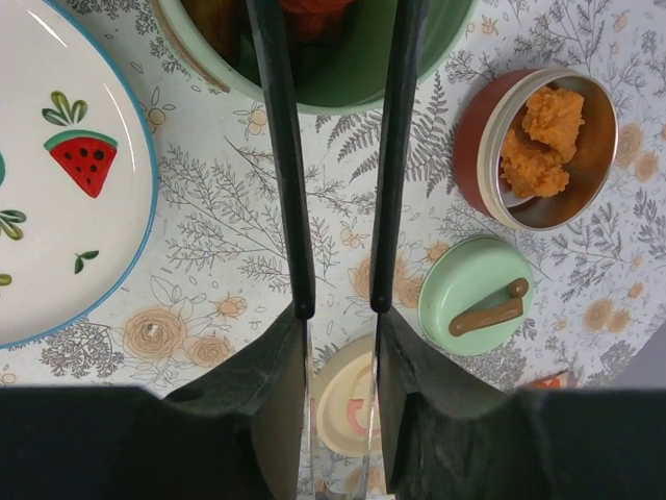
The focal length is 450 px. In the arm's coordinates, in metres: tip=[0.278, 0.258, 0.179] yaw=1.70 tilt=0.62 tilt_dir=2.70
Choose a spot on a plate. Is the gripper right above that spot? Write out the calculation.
Plate: at (29, 166)
Spot straight below the gripper: (252, 195)
Gap right in the picture ≈ -0.121 m
Gap up in the picture ≈ 0.031 m
Picture right, in the arm's axes = (cos(yaw), sin(yaw)) = (cos(1.70), sin(1.70)) = (-0.129, 0.992)
Picture up, in the arm's axes = (-sin(yaw), cos(yaw)) = (-0.992, -0.129)
Move = gap right × picture right + gap up × picture up = -0.121 × (-0.129, 0.992) + 0.031 × (-0.992, -0.129) = (-0.015, -0.124) m
Target = tip + move = (0.278, 0.258) + (-0.015, -0.124) = (0.263, 0.134) m
Length of the move = √((-0.015)² + (-0.124)²) = 0.125 m
Lined up (within 0.02 m)? 0.125 ≥ 0.02, so no
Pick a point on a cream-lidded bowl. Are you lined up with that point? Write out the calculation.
Cream-lidded bowl: at (534, 214)
Spot straight below the gripper: (252, 195)
Gap right in the picture ≈ 0.210 m
Gap up in the picture ≈ -0.026 m
Picture right, in the arm's axes = (cos(yaw), sin(yaw)) = (cos(1.70), sin(1.70)) = (-0.129, 0.992)
Picture up, in the arm's axes = (-sin(yaw), cos(yaw)) = (-0.992, -0.129)
Move = gap right × picture right + gap up × picture up = 0.210 × (-0.129, 0.992) + (-0.026) × (-0.992, -0.129) = (-0.001, 0.212) m
Target = tip + move = (0.278, 0.258) + (-0.001, 0.212) = (0.277, 0.470) m
Length of the move = √((-0.001)² + 0.212²) = 0.212 m
Lined up (within 0.02 m)? 0.212 ≥ 0.02, so no
